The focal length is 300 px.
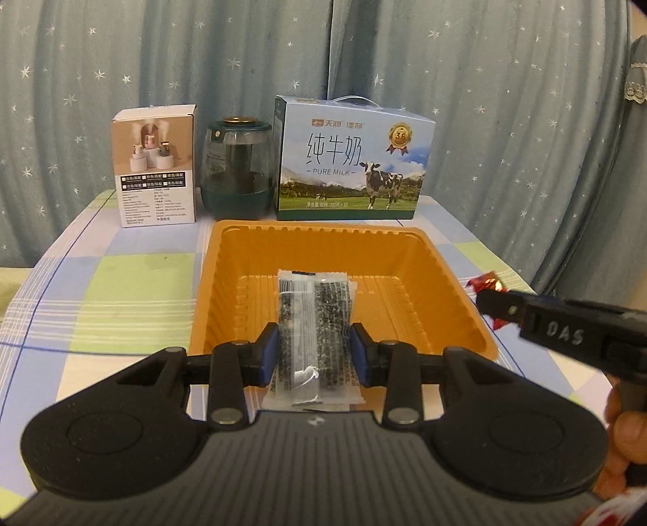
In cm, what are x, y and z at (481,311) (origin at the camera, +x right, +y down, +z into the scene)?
(11.5, 3.9, 18.5)

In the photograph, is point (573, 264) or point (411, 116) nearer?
point (411, 116)

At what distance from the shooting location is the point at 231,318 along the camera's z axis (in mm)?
303

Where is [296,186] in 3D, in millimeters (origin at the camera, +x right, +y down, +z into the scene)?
(-32, -115, 490)

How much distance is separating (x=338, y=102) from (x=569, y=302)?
0.471m

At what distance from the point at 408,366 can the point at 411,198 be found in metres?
0.523

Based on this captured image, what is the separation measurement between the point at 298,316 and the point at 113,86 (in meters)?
0.669

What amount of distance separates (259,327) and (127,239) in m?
0.279

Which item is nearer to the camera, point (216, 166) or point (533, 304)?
point (533, 304)

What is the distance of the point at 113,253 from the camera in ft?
1.240

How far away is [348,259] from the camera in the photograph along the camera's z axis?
38.8 cm

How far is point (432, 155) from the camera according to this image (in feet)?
2.397

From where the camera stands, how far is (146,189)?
0.419 metres

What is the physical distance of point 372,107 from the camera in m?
0.489

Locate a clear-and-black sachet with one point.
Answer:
[313, 324]

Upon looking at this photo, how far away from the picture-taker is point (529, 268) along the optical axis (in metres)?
1.031

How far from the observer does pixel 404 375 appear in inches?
3.12
